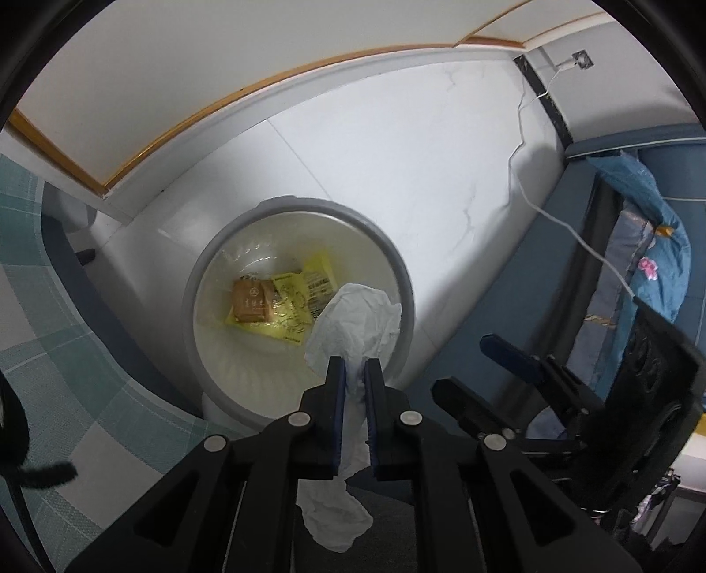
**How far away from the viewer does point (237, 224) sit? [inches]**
7.3 in

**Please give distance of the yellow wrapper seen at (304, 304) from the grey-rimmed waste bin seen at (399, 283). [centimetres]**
17.4 cm

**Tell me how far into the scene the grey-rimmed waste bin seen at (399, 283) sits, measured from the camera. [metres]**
0.248 m

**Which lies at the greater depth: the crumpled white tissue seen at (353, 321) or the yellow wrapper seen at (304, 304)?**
the yellow wrapper

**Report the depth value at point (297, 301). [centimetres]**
39.0 cm

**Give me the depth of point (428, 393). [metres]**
0.478 m

